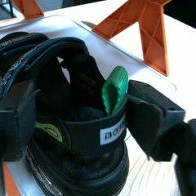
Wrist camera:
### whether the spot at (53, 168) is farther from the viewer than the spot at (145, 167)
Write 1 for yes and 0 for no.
0

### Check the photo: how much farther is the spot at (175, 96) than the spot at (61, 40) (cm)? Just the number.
11.6

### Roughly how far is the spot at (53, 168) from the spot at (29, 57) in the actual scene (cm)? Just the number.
7.2

